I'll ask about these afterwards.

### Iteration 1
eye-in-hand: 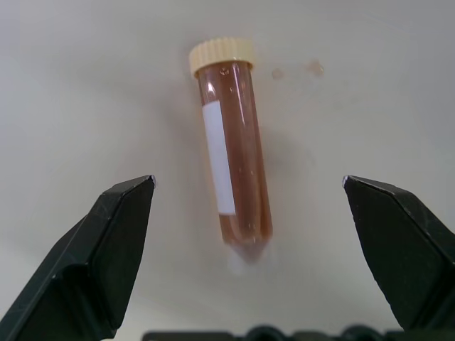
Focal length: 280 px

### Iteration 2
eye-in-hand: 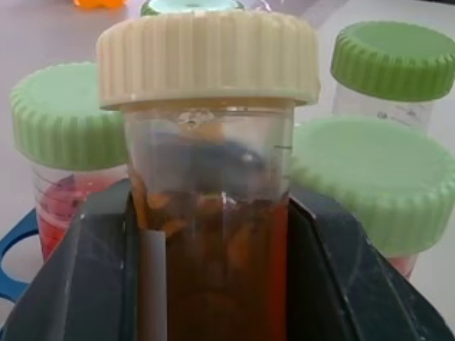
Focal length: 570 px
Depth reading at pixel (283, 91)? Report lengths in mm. 76
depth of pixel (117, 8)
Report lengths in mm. 607
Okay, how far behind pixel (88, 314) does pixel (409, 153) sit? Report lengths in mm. 79
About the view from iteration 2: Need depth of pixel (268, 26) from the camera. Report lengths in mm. 74
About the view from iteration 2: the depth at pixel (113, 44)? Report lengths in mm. 78
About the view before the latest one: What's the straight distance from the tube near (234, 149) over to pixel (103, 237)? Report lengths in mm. 87
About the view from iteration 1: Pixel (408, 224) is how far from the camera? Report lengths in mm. 70
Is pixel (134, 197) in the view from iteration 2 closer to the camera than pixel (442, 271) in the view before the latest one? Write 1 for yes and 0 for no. 0
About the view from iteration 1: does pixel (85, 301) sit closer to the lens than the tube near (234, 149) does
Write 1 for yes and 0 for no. 1
